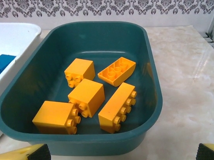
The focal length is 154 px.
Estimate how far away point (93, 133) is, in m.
0.195
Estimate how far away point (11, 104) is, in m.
0.161
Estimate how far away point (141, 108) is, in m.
0.218
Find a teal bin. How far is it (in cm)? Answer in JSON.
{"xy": [156, 96], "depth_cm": 15.7}
